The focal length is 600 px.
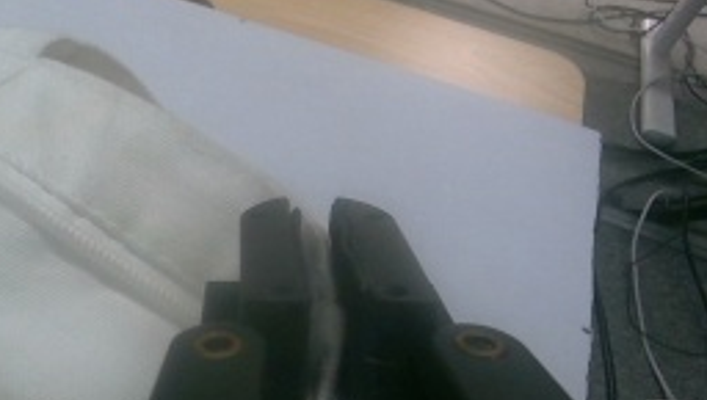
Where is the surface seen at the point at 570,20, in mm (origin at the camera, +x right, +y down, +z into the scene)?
(569, -481, 1730)

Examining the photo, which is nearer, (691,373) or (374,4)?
(374,4)

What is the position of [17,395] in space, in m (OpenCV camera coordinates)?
(-0.060, 0.035, 0.098)

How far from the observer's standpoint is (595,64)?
1.61 m

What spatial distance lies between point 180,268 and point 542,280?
0.18 meters

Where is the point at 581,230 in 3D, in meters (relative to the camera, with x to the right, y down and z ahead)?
(0.098, 0.014, 0.281)

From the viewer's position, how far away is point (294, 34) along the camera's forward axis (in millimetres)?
370

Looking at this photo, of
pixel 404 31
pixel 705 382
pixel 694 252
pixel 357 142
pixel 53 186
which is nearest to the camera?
pixel 53 186

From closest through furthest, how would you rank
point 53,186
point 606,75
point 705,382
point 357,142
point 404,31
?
point 53,186
point 357,142
point 404,31
point 705,382
point 606,75

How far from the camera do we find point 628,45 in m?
1.70

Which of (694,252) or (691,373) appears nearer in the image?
(691,373)

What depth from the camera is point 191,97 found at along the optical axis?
28.5 centimetres

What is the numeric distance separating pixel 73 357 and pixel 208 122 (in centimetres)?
18.6

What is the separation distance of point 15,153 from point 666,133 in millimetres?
1501

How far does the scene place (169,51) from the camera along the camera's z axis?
0.30 m

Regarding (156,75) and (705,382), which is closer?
(156,75)

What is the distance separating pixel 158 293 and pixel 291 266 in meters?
0.04

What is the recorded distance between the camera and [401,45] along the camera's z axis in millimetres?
386

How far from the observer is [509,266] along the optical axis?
0.851ft

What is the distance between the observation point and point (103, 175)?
11.7 centimetres

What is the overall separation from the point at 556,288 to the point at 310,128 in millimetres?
127

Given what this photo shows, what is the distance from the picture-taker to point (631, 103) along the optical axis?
5.033ft

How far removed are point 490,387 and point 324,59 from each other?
281 millimetres
